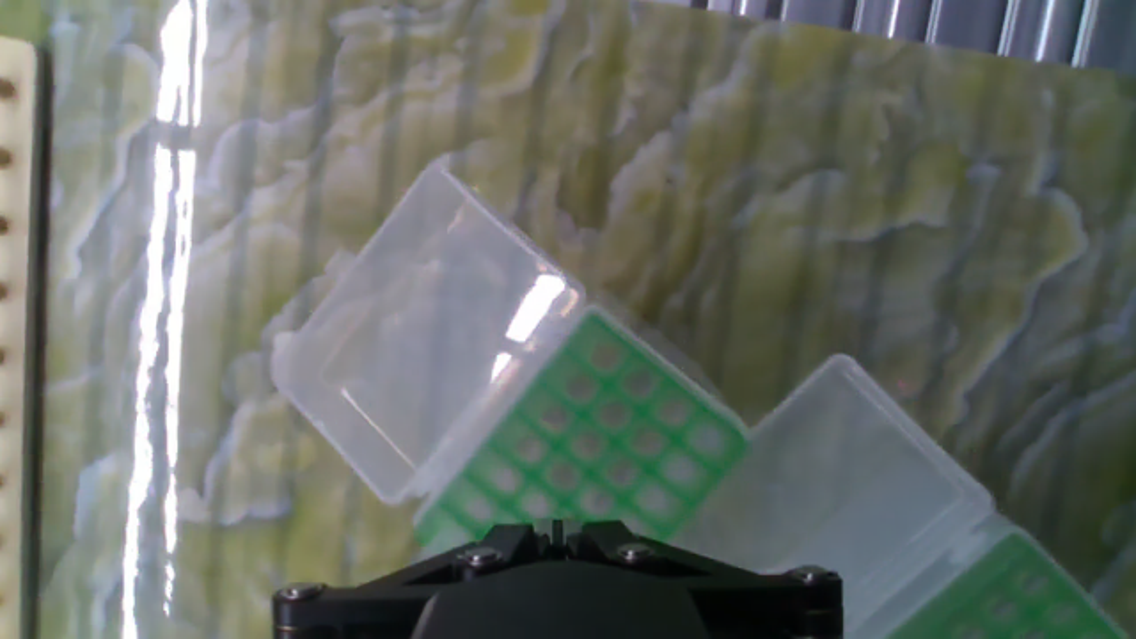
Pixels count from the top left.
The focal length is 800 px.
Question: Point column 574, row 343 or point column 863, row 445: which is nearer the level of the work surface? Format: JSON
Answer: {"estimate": "point column 863, row 445"}

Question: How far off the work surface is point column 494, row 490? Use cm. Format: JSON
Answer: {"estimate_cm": 13.5}

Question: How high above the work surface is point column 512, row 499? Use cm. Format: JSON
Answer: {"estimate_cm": 13.5}

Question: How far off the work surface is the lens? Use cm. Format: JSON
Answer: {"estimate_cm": 45.0}

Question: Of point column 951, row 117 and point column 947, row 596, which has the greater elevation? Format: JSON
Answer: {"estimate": "point column 947, row 596"}

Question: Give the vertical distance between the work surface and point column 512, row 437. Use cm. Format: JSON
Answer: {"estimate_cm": 13.4}

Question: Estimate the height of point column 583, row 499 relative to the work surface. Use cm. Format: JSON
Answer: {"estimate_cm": 13.4}

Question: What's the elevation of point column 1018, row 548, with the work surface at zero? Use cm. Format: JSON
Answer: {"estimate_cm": 12.9}

